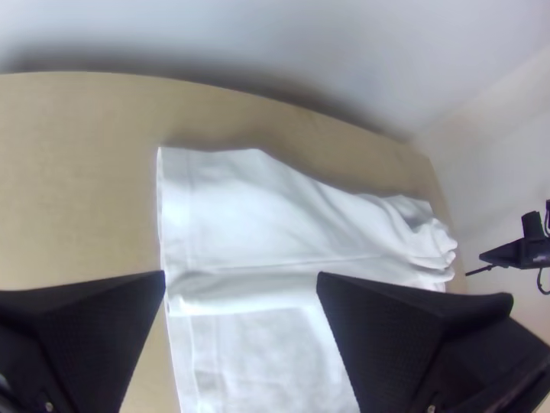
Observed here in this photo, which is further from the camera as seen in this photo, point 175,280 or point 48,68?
point 48,68

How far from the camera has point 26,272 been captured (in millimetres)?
130

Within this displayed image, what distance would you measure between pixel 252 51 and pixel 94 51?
323 mm

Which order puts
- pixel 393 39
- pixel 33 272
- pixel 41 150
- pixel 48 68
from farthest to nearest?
pixel 393 39
pixel 48 68
pixel 41 150
pixel 33 272

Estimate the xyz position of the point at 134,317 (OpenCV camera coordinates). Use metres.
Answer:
(-0.045, 0.037, 0.073)

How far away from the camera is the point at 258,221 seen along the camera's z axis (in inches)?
9.55

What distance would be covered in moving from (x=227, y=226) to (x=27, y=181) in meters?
0.189

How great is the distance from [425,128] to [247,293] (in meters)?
1.144

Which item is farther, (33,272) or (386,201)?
(386,201)

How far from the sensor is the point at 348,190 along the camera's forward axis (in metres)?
0.399

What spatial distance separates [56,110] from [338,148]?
40.7cm

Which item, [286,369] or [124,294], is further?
[286,369]

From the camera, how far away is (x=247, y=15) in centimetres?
39.5

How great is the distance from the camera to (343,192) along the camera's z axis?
346mm

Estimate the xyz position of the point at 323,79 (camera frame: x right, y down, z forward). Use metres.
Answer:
(0.133, -0.327, 0.620)

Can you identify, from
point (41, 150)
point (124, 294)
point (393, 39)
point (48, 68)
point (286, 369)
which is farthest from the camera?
point (393, 39)

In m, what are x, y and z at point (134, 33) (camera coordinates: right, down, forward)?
(-0.242, -0.321, 0.353)

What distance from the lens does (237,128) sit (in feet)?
1.023

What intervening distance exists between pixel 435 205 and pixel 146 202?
0.729 meters

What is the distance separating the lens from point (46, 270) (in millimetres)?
142

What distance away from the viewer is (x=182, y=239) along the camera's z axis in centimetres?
20.4

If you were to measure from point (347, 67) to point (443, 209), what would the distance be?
49.4 cm

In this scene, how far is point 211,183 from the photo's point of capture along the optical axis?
22.3 cm
